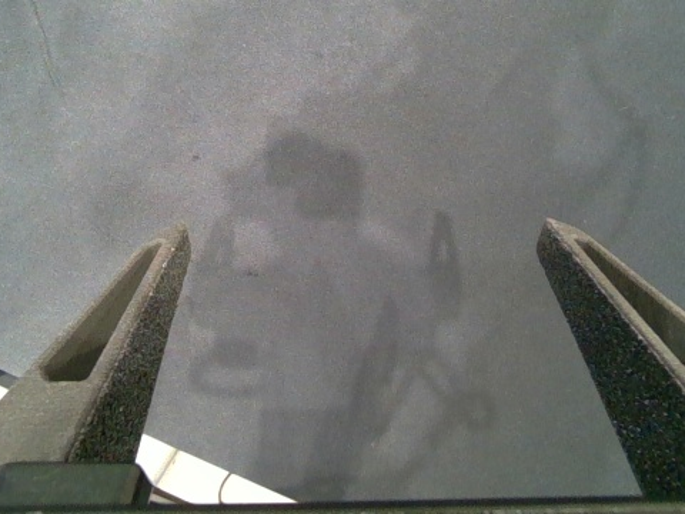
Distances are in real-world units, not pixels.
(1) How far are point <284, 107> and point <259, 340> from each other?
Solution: Best guess: 4.4 inches.
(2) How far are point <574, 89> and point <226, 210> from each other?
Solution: Best guess: 6.6 inches.
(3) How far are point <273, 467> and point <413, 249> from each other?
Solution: Best guess: 5.4 inches.
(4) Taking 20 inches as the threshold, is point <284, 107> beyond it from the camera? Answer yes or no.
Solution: No
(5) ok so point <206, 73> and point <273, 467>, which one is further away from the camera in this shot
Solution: The more distant is point <273, 467>.
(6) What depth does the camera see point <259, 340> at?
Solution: Close to 9.0 inches.
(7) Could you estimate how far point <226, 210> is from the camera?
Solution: 8.4 inches or so.
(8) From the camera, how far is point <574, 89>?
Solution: It's roughly 8.4 inches from the lens.
